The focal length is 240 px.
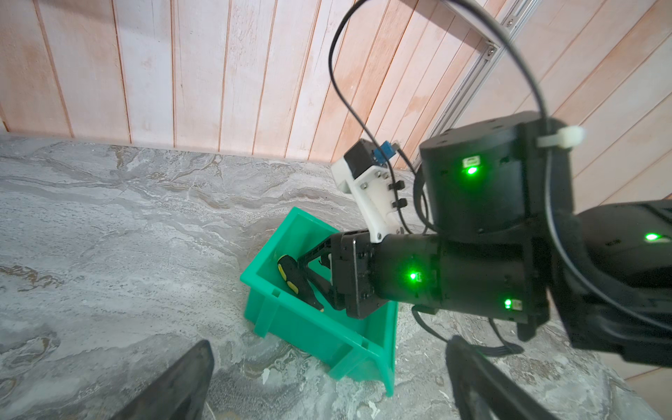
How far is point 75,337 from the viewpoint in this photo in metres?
0.20

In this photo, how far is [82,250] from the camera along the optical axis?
0.25m

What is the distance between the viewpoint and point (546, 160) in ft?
0.38

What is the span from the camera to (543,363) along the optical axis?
38.6cm

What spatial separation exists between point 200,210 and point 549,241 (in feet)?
1.23

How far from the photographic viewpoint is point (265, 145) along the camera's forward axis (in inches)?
20.37

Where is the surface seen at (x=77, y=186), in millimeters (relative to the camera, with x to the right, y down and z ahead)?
(-320, -35, 296)

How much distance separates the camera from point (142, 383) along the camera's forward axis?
0.643 feet

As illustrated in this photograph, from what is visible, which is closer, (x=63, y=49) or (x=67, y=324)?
(x=67, y=324)

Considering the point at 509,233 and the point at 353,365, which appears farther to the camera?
the point at 353,365

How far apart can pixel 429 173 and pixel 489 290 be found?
3.09 inches

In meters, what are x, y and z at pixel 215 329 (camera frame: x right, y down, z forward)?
(-0.119, 0.110, 0.243)

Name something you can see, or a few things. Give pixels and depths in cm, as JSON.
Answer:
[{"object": "screwdriver", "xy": [291, 277], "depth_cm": 28.9}]

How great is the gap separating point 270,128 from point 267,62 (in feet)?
0.38

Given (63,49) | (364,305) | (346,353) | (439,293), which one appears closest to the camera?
(439,293)

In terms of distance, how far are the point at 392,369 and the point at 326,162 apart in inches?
17.47

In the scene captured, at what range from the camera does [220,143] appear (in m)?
0.47

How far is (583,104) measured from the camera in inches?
19.50
